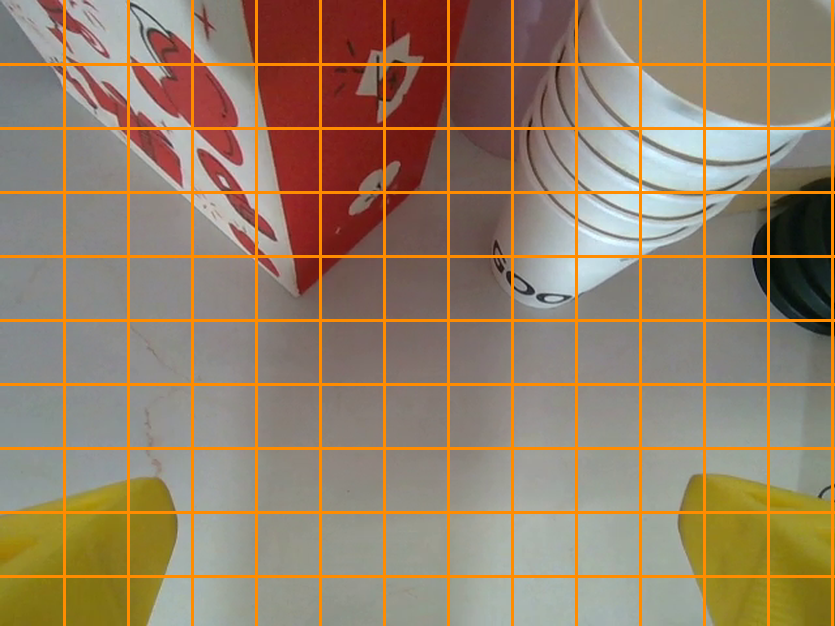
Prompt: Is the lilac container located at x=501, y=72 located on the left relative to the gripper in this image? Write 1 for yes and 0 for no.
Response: 0

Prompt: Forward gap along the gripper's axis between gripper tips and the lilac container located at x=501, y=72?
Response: 24.9 cm.

